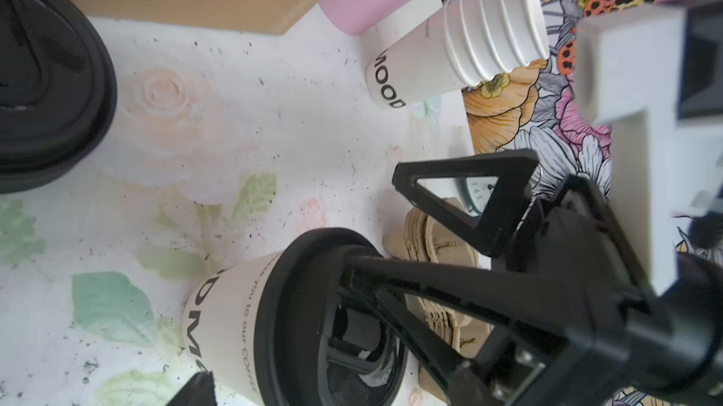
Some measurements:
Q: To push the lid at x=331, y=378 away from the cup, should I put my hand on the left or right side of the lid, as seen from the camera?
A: right
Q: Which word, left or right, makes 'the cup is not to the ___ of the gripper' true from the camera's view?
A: left
